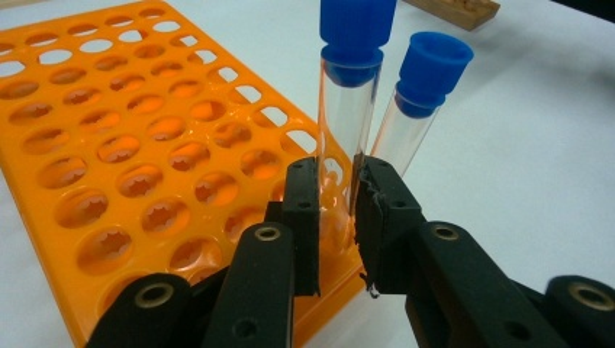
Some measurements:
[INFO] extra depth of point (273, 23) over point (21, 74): 6.3 inches
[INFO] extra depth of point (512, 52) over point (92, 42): 5.4 inches
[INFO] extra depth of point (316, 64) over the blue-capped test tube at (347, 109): 8.3 inches
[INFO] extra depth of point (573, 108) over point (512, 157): 1.9 inches
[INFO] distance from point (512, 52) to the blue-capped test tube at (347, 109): 14.0 inches
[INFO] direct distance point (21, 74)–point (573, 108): 16.0 inches
